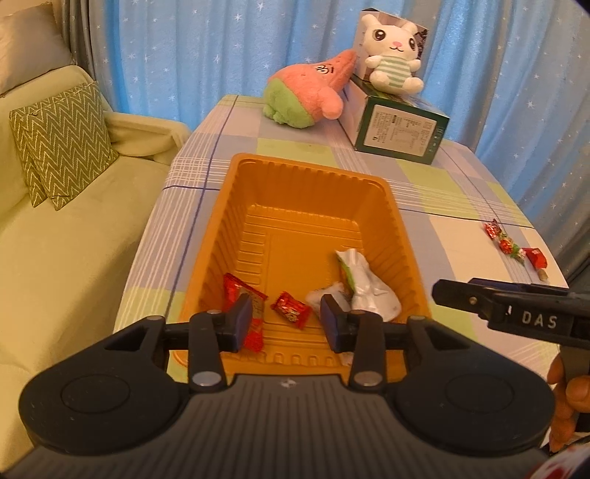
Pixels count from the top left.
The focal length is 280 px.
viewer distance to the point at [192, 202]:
36.6 cm.
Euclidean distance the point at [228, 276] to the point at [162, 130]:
89.6 cm.
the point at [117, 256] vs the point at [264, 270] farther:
The point at [117, 256].
